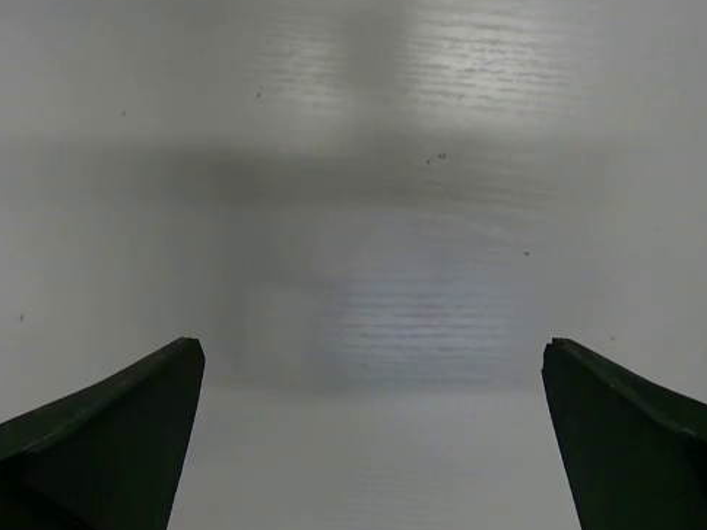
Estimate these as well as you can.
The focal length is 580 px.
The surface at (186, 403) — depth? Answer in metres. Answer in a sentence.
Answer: In camera coordinates, the surface at (186, 403) has a depth of 0.140 metres.
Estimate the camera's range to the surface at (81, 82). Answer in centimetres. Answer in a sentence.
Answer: From the lens, the surface at (81, 82) is about 19.3 centimetres away.
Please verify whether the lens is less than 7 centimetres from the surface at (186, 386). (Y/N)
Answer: N.
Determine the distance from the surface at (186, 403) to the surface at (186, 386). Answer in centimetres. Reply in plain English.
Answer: Straight-line distance, the surface at (186, 403) to the surface at (186, 386): 0.4 centimetres.
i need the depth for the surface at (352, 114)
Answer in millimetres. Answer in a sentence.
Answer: The distance between the lens and the surface at (352, 114) is 194 millimetres.
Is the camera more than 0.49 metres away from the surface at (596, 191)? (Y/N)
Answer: N.
